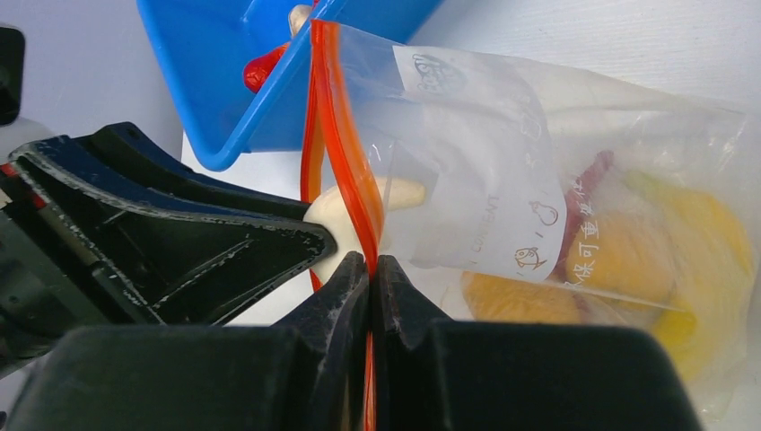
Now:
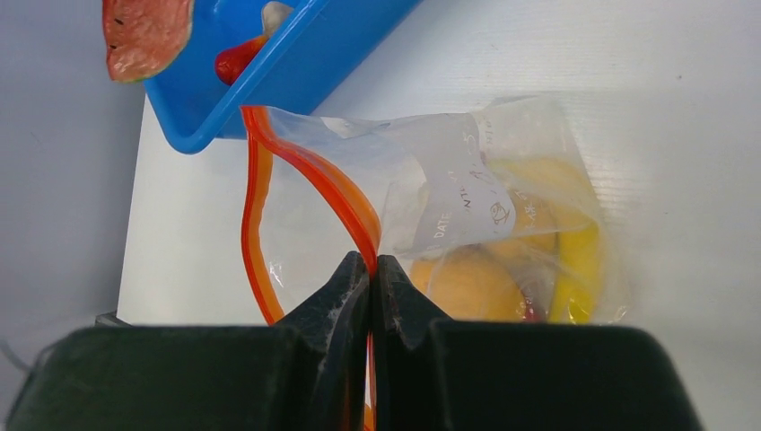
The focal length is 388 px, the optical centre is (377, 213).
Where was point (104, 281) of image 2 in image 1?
hidden
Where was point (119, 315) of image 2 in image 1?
hidden
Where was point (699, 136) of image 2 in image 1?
out of view
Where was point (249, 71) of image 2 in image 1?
[271, 81]
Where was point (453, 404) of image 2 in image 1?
on the gripper
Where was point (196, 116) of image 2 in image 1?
[226, 130]
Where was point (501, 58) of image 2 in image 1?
[551, 44]
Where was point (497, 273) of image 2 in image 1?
[556, 296]
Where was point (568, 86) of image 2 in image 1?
[636, 70]
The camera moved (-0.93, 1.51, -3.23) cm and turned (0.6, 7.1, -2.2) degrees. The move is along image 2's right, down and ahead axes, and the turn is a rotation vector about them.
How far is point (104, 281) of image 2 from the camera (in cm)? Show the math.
Same point in image 1: hidden, so can't triangulate
Depth by eye ≈ 66.2 cm
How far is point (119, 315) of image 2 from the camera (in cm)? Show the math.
Same point in image 1: hidden, so can't triangulate
Depth by eye ≈ 63.4 cm
